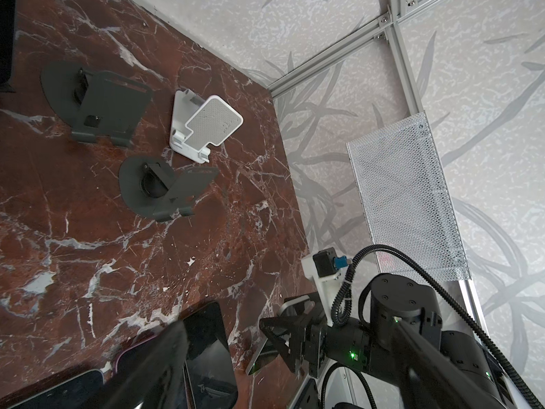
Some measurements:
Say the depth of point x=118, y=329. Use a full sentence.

Along the camera's viewing axis, point x=118, y=329 is 26.1 cm out.

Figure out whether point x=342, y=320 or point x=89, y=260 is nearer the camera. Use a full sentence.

Depth-wise, of point x=89, y=260 and point x=342, y=320, the nearer is point x=89, y=260.

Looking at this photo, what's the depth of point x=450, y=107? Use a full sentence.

Along the camera's viewing axis, point x=450, y=107 is 53.0 cm out.

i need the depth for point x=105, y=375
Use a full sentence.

The depth at point x=105, y=375 is 24.2 cm.

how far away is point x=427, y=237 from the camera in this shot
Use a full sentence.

The distance from the camera to point x=427, y=237 is 50.5 cm.

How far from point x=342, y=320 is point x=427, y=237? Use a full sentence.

The segment joining point x=427, y=237 and point x=342, y=320 has a length of 34.2 cm.

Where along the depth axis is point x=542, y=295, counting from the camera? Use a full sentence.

The z-distance from the camera to point x=542, y=295 is 46.5 cm.

